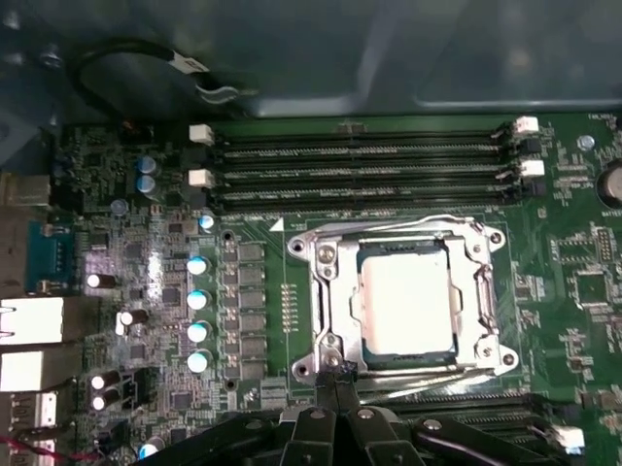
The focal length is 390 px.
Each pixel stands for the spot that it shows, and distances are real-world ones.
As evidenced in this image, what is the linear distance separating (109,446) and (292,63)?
169 mm

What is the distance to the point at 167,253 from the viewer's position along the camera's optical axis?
178mm

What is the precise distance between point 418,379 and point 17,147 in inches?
7.16

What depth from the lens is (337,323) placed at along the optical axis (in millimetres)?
171

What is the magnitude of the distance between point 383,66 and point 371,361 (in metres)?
0.126

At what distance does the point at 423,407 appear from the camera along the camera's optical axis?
0.171 metres

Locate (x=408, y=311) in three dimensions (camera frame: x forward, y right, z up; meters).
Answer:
(0.170, 0.044, -0.032)

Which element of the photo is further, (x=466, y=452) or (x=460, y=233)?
(x=460, y=233)

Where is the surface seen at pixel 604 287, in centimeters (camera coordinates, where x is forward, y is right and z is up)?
(18.4, 14.3, -2.4)

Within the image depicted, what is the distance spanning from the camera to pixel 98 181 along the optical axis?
181 millimetres

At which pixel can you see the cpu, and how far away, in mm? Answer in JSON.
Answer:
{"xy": [403, 295], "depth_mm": 171}

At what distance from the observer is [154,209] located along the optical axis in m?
0.180

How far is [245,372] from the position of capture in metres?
0.166

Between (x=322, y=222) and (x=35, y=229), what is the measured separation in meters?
0.127

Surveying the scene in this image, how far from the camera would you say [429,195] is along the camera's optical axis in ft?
0.602

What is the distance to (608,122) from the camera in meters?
0.196

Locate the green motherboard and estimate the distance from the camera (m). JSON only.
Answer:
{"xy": [147, 194], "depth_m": 0.178}

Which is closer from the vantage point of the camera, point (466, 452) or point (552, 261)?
point (466, 452)

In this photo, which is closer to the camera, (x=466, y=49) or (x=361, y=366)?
(x=466, y=49)
